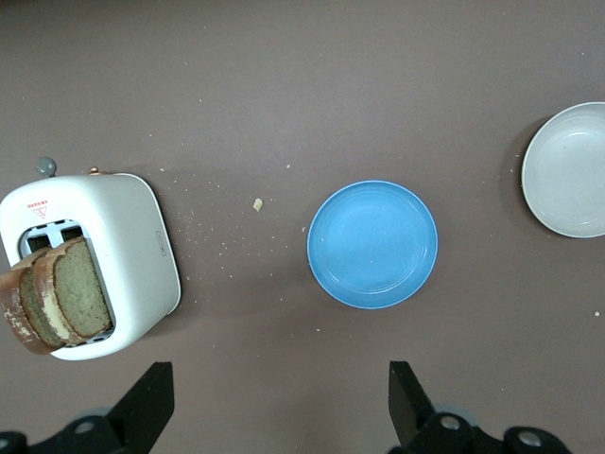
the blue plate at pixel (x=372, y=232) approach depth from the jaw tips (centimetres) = 41.0
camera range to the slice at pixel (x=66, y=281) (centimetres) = 38.1
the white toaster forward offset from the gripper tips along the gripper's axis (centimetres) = 27.9
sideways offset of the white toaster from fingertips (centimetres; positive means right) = -22.2
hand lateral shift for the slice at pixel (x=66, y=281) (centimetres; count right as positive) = -24.1
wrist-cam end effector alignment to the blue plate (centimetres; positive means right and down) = [11.4, -2.5]
